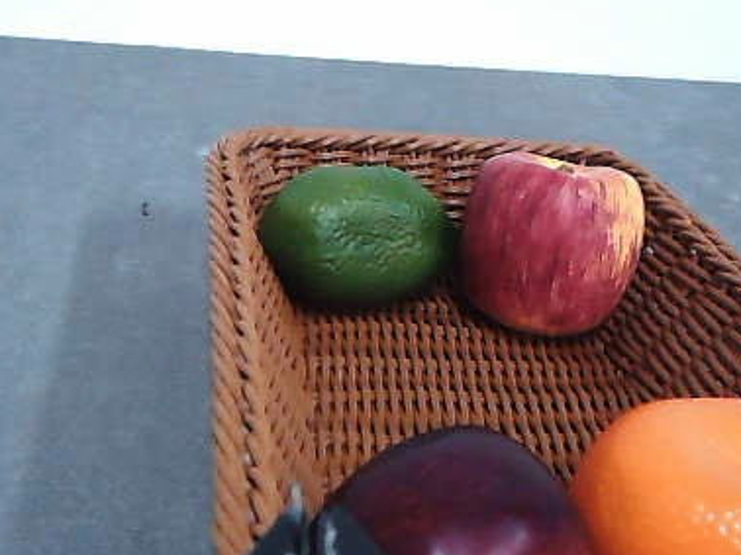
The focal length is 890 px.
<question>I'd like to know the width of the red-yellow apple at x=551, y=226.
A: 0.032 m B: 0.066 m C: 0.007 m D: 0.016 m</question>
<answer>B: 0.066 m</answer>
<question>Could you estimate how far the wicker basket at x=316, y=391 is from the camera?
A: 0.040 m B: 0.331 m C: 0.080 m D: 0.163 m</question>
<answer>B: 0.331 m</answer>
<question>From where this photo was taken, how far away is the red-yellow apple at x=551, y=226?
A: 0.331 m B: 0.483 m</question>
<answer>A: 0.331 m</answer>
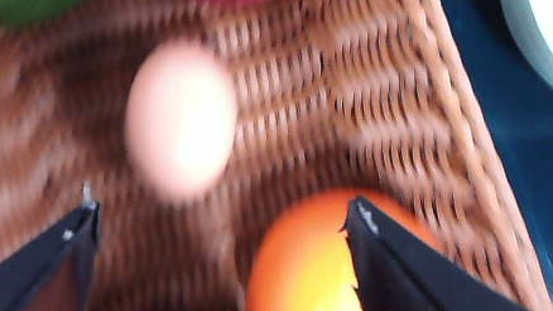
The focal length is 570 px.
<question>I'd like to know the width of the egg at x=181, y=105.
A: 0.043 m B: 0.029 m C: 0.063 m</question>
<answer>A: 0.043 m</answer>
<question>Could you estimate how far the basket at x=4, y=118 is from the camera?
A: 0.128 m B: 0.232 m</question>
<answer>B: 0.232 m</answer>
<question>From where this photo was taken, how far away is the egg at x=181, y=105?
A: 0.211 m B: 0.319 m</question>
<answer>A: 0.211 m</answer>
